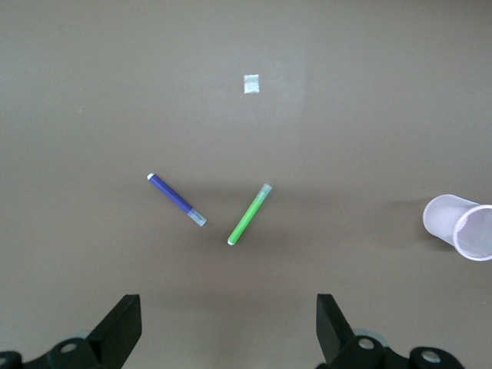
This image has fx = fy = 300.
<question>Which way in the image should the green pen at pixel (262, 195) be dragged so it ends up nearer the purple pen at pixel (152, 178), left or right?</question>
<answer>left</answer>
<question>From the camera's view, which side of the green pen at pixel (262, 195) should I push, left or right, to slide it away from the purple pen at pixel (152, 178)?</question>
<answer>left</answer>
